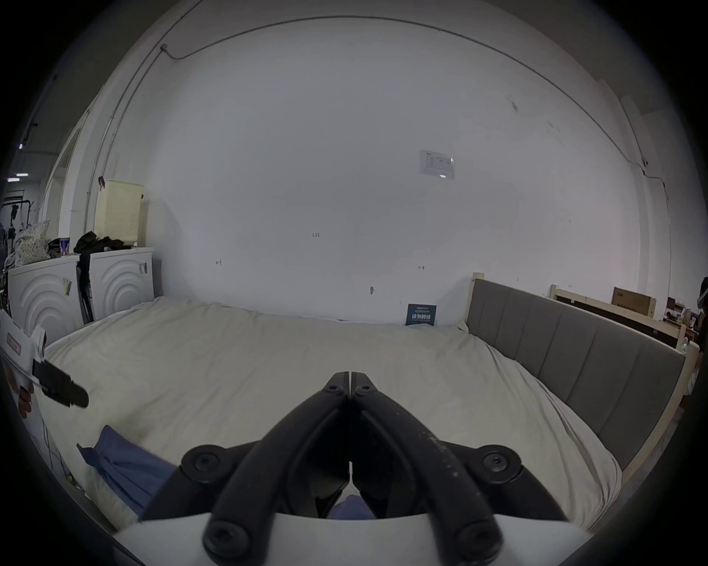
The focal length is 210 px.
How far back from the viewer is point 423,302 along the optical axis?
117.6 cm

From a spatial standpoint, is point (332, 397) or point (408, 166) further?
point (408, 166)

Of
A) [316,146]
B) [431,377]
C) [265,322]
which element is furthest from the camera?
[316,146]

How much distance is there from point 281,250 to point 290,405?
888 mm

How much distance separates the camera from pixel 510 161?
1.016m

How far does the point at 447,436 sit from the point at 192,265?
5.320 feet

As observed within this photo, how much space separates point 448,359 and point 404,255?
24.21 inches

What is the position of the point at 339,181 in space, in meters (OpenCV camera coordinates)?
(-0.081, -0.571, 1.078)

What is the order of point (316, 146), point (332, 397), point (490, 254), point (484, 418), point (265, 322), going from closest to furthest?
point (332, 397) → point (484, 418) → point (265, 322) → point (316, 146) → point (490, 254)

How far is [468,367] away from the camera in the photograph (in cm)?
65.4

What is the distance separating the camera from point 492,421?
37.9cm

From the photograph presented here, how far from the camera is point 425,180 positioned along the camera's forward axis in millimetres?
1067

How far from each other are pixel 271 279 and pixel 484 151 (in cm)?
159.3

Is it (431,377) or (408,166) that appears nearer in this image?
(431,377)

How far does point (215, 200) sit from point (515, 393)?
176.4cm

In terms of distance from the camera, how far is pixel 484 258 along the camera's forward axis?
1129 millimetres

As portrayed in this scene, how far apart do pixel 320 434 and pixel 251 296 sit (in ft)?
4.214

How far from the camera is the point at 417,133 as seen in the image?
1.018 meters

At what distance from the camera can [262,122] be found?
100.8 cm

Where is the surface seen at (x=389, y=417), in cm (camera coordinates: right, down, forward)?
(1.3, 4.9, 6.6)

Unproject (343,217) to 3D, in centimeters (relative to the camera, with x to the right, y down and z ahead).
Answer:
(-5.8, -36.3, 111.1)

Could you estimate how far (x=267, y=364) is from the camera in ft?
1.999
